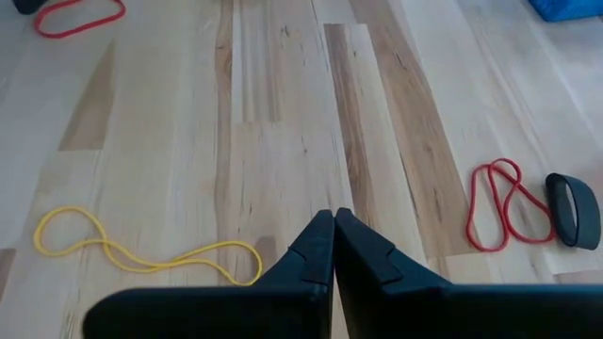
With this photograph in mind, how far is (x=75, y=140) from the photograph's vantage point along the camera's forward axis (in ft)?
0.744

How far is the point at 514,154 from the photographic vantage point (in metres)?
0.250

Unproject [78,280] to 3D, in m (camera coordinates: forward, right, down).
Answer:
(0.186, -0.141, 0.068)

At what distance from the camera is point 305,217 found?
0.704 ft

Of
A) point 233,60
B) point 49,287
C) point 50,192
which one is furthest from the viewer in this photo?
point 233,60

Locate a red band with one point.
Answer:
[506,204]

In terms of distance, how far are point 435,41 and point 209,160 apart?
0.245m

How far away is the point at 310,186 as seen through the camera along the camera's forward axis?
225mm

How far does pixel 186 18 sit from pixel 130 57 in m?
0.066

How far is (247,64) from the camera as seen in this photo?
271 millimetres

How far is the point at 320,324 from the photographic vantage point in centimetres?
3.7

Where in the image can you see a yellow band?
(154, 265)

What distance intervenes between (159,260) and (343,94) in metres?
0.189

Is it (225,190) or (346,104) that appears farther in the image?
(346,104)

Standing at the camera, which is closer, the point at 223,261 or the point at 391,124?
the point at 223,261

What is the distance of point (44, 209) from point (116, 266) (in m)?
0.067

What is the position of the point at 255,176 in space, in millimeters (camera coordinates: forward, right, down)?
(225, -38, 5)

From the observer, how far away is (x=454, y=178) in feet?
0.778

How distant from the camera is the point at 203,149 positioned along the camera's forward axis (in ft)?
0.759
